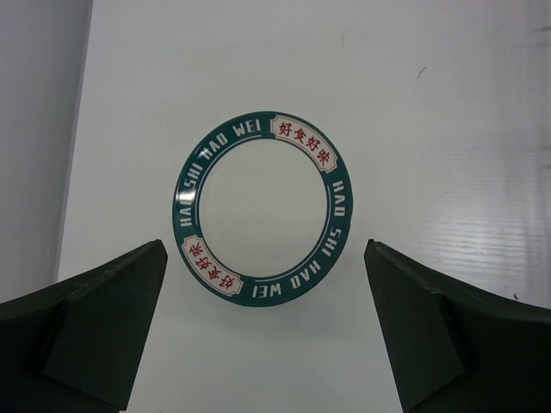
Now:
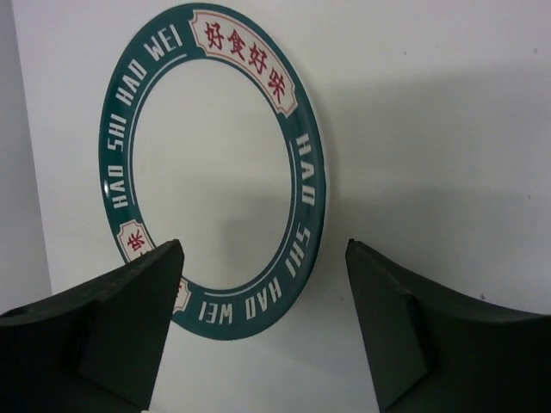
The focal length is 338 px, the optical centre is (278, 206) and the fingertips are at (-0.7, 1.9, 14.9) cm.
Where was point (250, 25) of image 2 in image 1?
[313, 127]
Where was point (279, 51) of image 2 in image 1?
[329, 141]
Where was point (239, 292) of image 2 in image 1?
[285, 274]
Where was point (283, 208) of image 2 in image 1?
[320, 221]
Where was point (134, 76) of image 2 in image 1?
[218, 142]
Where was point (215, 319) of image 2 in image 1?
[266, 294]
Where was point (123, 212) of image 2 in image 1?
[187, 230]
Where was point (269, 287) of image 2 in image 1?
[310, 267]
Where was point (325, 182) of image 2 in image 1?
[352, 204]
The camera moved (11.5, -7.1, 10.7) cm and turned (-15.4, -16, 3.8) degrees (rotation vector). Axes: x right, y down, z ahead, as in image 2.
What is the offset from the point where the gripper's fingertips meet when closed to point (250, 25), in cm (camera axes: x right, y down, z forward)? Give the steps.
Same point in image 1: (313, 127)
Lens distortion: small
With the camera's turn undone = (313, 127) rotated by (15.4, 16, -3.8) degrees = (415, 5)
Shift in x = 415 - 250 = 165 px
Pixels from centre = 415 - 278 = 137 px
Depth = (focal length * move right - pixels from centre * move ahead) / shift = (338 * 11.5 - 137 * 10.7) / 165 = (3887 - 1465.9) / 165 = 2421.1 / 165 = 14.7 cm
Right of the camera = (x - centre x) * depth / focal length = (250 - 278) * 14.7 / 338 = -1.2 cm
Down from the camera = (y - centre y) * depth / focal length = (25 - 206) * 14.7 / 338 = -7.9 cm
Offset = (right, down, depth) - fingertips = (-1.2, -7.9, 14.7) - (-0.7, 1.9, 14.9) = (-0.5, -9.8, -0.2) cm
Would the fingertips close on that exact spot? no
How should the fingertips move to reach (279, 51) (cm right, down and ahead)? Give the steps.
Same point in image 1: (329, 141)
Lens distortion: small
With the camera's turn undone = (329, 141) rotated by (15.4, 16, -3.8) degrees = (435, 20)
Shift in x = 435 - 279 = 156 px
Pixels from centre = 435 - 278 = 157 px
Depth = (focal length * move right - pixels from centre * move ahead) / shift = (338 * 11.5 - 157 * 10.7) / 156 = (3887 - 1679.9) / 156 = 2207.1 / 156 = 14.1 cm
Right of the camera = (x - centre x) * depth / focal length = (279 - 278) * 14.1 / 338 = 0.0 cm
Down from the camera = (y - centre y) * depth / focal length = (51 - 206) * 14.1 / 338 = -6.5 cm
Offset = (right, down, depth) - fingertips = (0.0, -6.5, 14.1) - (-0.7, 1.9, 14.9) = (0.7, -8.4, -0.8) cm
Would the fingertips close on that exact spot? no
